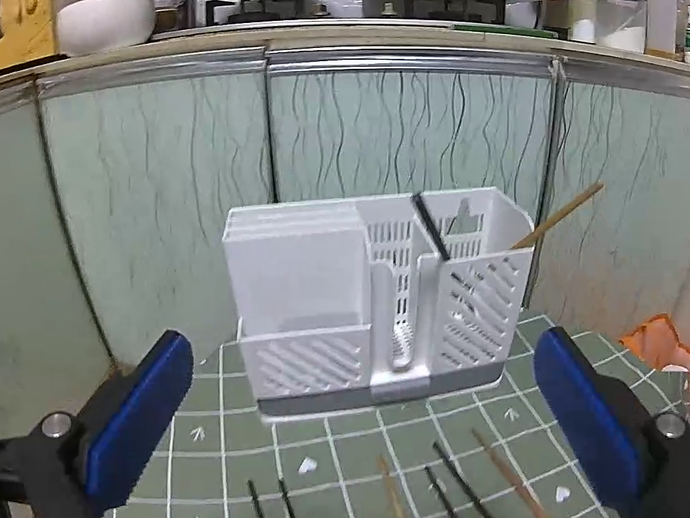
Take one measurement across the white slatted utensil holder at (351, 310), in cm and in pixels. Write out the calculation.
Actual size ~ 18.5 cm
Opposite edges: (374, 197), (391, 401)
Size in the image = sqrt((391 - 374)**2 + (401 - 197)**2) = 205 px
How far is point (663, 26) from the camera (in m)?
0.613
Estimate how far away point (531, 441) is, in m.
0.331
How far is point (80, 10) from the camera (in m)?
0.532
